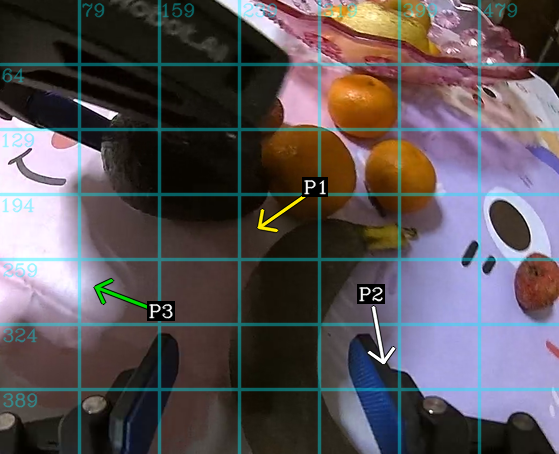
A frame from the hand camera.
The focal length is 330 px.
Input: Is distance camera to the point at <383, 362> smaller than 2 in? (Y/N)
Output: N
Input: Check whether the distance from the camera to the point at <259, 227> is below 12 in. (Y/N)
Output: Y
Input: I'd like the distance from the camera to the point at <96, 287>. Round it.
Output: about 5 in
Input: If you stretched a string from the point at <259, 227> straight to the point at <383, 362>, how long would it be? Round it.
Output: about 4 in
